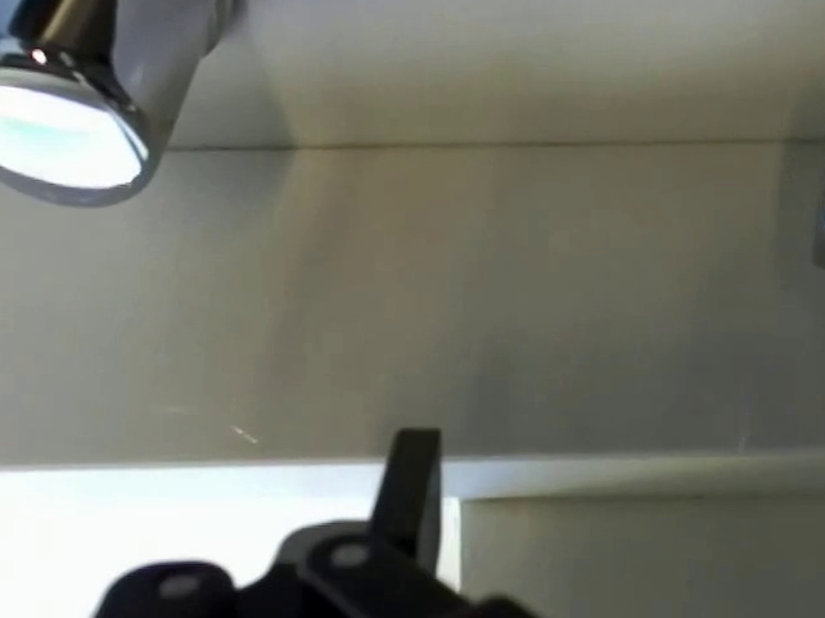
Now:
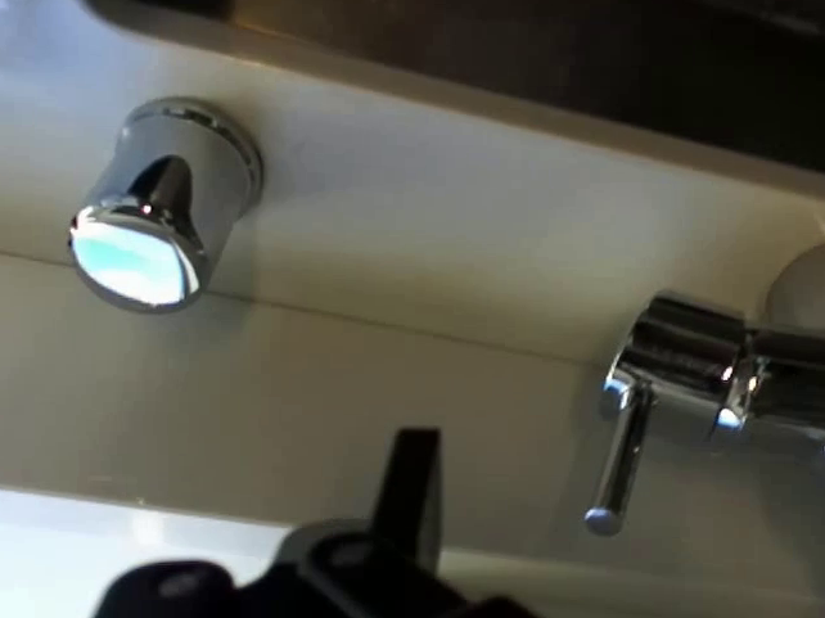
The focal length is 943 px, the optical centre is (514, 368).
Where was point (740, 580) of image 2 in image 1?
out of view
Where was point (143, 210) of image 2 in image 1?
[34, 58]
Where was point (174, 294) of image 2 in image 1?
[130, 170]
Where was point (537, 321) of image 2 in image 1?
[686, 96]
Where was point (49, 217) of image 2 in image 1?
hidden
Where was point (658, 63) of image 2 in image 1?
out of view
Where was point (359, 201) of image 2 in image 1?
out of view
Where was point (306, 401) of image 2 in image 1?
[376, 276]
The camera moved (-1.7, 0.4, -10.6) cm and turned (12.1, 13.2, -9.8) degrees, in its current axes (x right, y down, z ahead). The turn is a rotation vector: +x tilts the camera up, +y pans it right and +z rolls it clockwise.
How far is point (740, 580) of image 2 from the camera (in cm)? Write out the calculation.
In image 1: out of view, so can't triangulate
Depth ≈ 33.9 cm
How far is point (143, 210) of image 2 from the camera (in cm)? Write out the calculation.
In image 1: (34, 58)
Lens distortion: small
With the camera's turn undone = (34, 58) rotated by (-12.1, -13.2, 9.8) degrees = (-187, 135)
Parallax in x = -187 - 143 = -330 px
Pixels from centre = -187 - 514 = -701 px
Depth = (focal length · move right - pixels from centre · move ahead) / parallax = (943 · (-1.7) - (-701) · (-10.6)) / (-330) = (-1603.1 - 7430.6) / (-330) = -9033.7 / (-330) = 27.4 cm
